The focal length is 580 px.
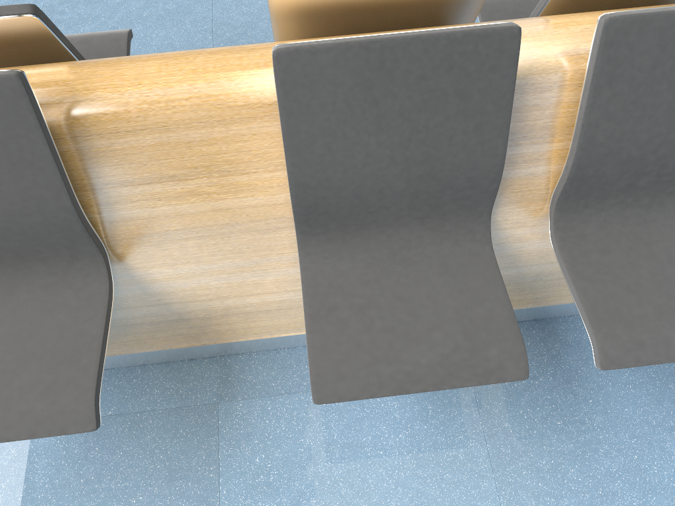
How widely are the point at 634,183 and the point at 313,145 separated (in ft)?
2.62

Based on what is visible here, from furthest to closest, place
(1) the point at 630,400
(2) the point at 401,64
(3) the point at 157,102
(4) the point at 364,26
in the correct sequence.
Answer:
(1) the point at 630,400 > (4) the point at 364,26 > (3) the point at 157,102 > (2) the point at 401,64

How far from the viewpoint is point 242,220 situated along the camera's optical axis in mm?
1443

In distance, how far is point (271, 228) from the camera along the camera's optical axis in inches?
57.8

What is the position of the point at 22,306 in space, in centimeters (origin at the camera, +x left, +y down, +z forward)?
(77, 13, 143)

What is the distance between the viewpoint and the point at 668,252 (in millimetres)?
1459

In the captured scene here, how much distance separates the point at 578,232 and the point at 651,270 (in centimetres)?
19

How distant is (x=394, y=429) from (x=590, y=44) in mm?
1090

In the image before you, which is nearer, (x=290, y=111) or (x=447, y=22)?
(x=290, y=111)

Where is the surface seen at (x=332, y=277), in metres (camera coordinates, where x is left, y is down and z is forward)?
(0.01, 0.06, 1.45)

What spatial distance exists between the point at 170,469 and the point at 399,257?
0.86 m

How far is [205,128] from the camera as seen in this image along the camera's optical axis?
4.18 ft

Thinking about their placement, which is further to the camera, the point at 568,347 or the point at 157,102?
the point at 568,347

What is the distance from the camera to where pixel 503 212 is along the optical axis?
1.51 metres

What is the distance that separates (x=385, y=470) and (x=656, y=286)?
834 millimetres

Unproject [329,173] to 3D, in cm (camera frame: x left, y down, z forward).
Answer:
(2, -18, 129)

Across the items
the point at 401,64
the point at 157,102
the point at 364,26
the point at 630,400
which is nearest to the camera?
the point at 401,64

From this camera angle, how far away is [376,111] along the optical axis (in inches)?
47.8

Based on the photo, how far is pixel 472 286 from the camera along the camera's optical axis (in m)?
1.42

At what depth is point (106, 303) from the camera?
1.43 metres

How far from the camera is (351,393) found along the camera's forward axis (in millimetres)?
1299

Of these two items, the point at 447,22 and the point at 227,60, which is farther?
the point at 447,22

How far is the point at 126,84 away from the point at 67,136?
0.56 feet
